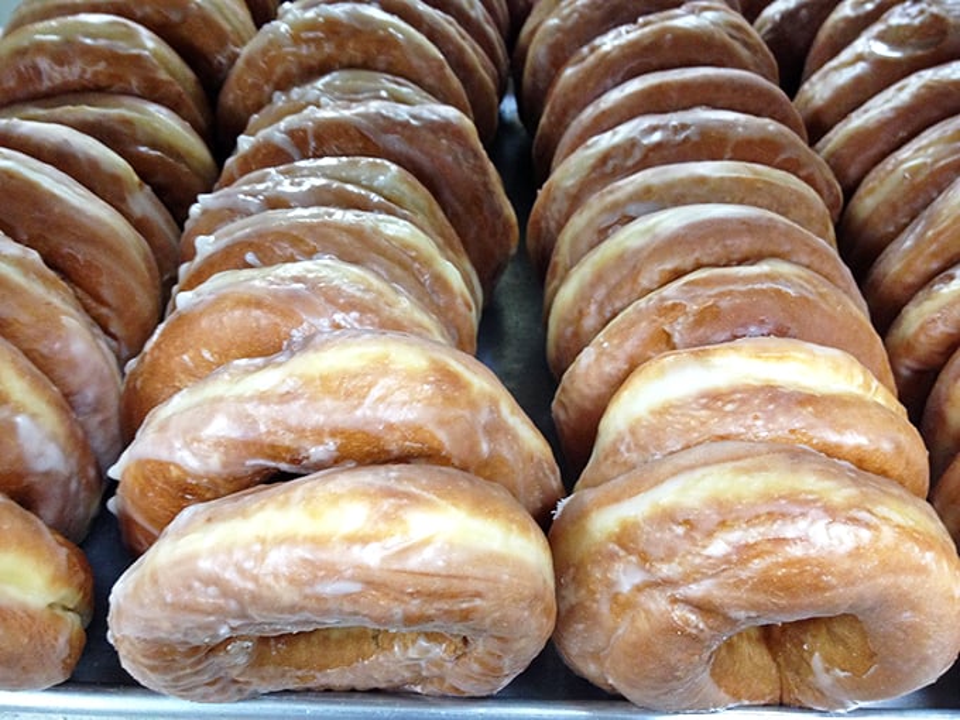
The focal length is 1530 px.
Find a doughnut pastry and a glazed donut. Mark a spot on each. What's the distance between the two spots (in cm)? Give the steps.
Doughnut pastry: at (331, 424), depth ≈ 32.9 cm
Glazed donut: at (340, 588), depth ≈ 31.0 cm
Gap in the image plane ≈ 3.2 cm
Depth gap = 32.9 − 31.0 = 1.9 cm
Distance = √(gap in the image plane² + depth gap²) = √(3.2² + 1.9²) = 3.7 cm
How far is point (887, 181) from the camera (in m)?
0.462
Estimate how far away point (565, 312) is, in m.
0.417
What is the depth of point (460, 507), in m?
0.318
